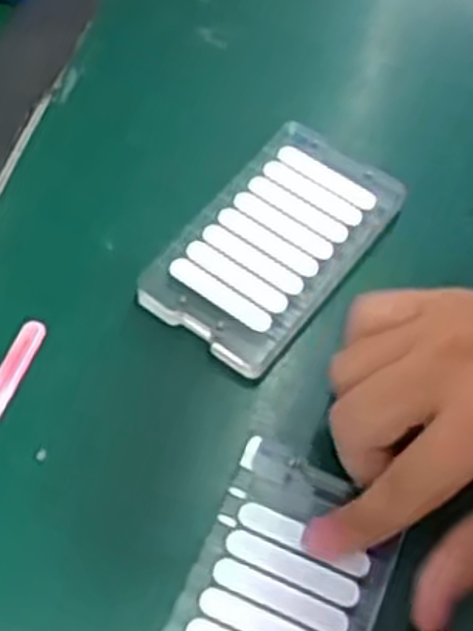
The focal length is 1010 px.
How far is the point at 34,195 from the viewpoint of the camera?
1.540 feet

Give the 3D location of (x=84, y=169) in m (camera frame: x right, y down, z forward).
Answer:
(-0.073, -0.070, 0.478)

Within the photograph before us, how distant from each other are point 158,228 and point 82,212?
0.122 feet

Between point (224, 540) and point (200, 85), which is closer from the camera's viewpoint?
point (224, 540)

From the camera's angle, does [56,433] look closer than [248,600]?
No

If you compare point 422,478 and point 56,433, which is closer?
point 422,478

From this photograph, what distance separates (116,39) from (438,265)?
0.676ft

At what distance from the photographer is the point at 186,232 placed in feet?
1.490

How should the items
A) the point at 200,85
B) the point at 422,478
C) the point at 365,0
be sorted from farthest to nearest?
the point at 365,0 → the point at 200,85 → the point at 422,478

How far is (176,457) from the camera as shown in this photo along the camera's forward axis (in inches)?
16.24

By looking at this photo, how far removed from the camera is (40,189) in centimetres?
47.2

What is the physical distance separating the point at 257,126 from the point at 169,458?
0.581 feet

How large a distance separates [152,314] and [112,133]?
0.332ft

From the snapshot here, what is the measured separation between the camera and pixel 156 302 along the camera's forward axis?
437 millimetres

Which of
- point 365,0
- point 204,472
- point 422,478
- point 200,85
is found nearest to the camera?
point 422,478

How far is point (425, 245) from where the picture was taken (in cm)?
47.6

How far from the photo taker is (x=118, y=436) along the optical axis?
0.415m

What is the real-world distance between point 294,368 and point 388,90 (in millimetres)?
181

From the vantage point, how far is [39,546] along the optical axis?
1.281 ft

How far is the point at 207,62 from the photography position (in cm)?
52.4

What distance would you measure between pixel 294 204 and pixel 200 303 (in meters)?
0.070

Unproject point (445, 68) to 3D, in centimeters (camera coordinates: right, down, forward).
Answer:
(11.3, -13.3, 54.7)

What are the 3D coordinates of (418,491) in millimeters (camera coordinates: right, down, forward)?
(64, 61, 363)
